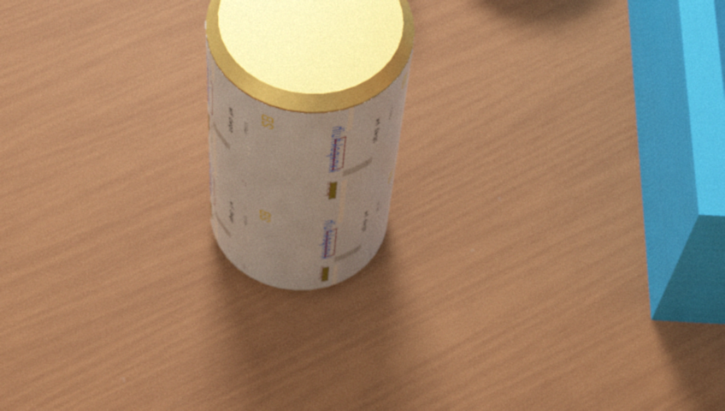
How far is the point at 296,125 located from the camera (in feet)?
1.692

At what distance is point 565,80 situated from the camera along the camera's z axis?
668 mm

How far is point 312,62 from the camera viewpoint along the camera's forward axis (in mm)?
514

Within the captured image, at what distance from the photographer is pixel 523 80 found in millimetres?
667

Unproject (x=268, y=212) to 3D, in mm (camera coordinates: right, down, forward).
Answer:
(-32, 2, 563)

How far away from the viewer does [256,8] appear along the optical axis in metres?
0.524

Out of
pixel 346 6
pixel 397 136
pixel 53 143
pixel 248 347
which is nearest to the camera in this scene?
pixel 346 6

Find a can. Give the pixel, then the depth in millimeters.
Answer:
[304, 133], 519 millimeters

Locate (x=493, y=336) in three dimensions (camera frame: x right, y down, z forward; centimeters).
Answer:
(4.8, 4.7, 60.6)

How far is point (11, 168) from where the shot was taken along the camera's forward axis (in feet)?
2.068

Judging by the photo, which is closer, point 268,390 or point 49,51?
point 268,390

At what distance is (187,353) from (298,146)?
0.353 ft

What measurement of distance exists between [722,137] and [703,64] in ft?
0.101

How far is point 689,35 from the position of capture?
23.19 inches

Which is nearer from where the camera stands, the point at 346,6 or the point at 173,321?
the point at 346,6

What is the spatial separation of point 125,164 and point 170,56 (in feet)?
0.176

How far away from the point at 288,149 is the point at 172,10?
0.551ft

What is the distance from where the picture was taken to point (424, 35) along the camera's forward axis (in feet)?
2.218
